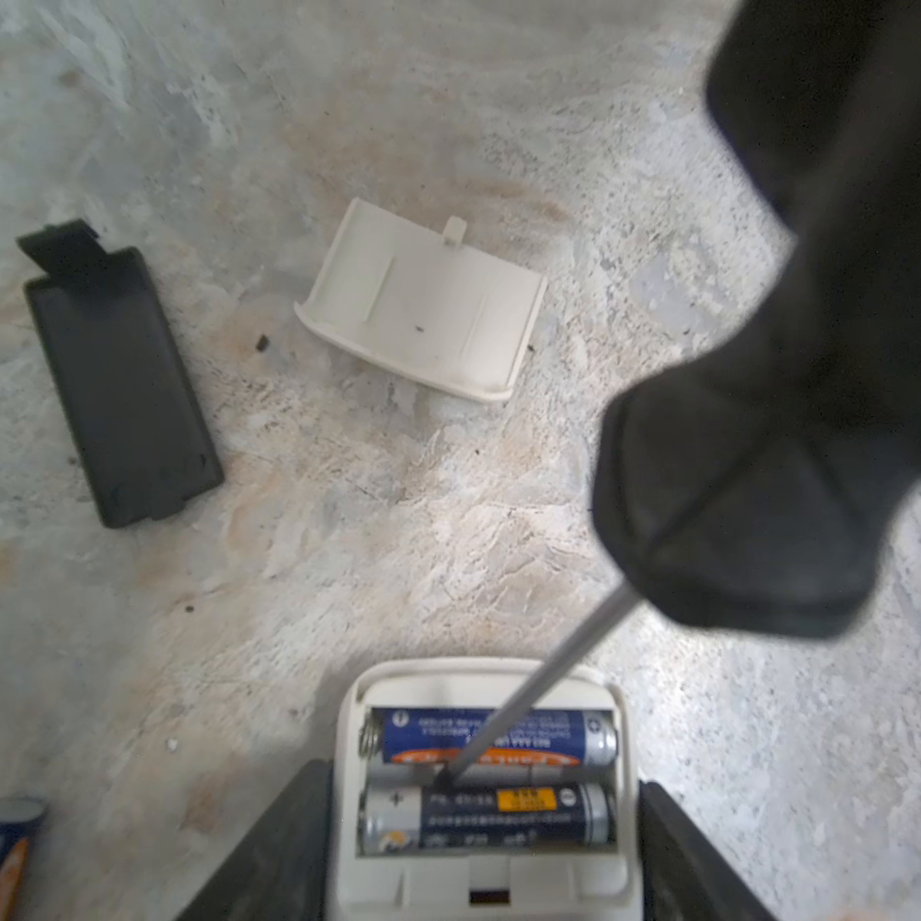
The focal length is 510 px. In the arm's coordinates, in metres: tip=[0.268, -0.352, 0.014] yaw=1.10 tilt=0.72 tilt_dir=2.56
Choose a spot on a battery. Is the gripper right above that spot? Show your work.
Battery: pixel (5, 823)
Going straight down, the gripper lands at: (469, 788)
Error right in the image ≈ -0.076 m
Error up in the image ≈ -0.002 m
Image right, in the arm's axes = (cos(yaw), sin(yaw)) = (cos(1.10), sin(1.10)) = (0.454, 0.891)
Image up, in the arm's axes = (-sin(yaw), cos(yaw)) = (-0.891, 0.454)
Move = error right × image right + error up × image up = -0.076 × (0.454, 0.891) + (-0.002) × (-0.891, 0.454) = (-0.033, -0.069) m
New position = tip + move = (0.268, -0.352) + (-0.033, -0.069) = (0.235, -0.421) m
Length of the move = √((-0.033)² + (-0.069)²) = 0.076 m
Lined up (within 0.02 m)? 0.076 ≥ 0.02, so no
